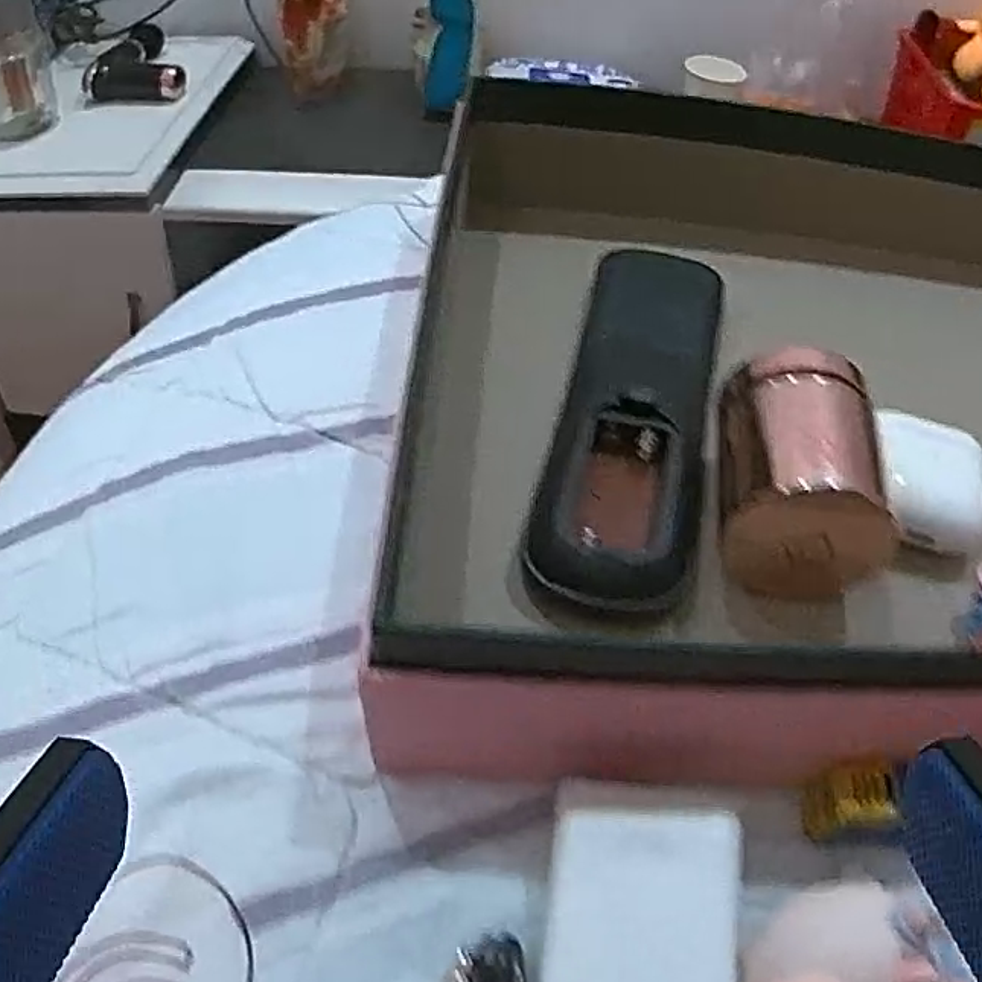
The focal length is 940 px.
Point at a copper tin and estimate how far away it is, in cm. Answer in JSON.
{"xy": [795, 472], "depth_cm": 21.9}
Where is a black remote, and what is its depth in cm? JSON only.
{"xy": [626, 431], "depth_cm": 26.4}
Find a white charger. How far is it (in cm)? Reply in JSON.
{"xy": [643, 914], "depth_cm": 17.1}
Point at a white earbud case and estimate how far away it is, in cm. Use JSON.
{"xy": [932, 477], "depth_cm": 25.0}
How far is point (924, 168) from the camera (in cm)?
33.3
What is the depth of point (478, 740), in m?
0.196
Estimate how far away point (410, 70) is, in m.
1.139
